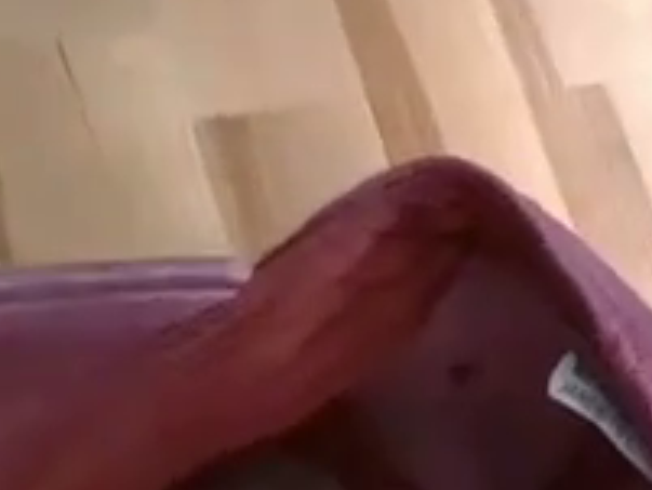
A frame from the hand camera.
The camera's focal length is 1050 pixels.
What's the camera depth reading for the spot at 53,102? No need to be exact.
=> 230 millimeters
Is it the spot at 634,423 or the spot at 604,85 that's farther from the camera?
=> The spot at 604,85
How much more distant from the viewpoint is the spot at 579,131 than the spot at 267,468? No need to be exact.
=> 70 millimeters
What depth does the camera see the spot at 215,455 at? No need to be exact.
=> 191 millimeters
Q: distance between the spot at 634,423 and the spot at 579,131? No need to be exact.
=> 126 millimeters
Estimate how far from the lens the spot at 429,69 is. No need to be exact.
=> 267 millimeters
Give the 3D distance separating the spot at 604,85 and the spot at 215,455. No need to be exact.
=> 157 millimeters
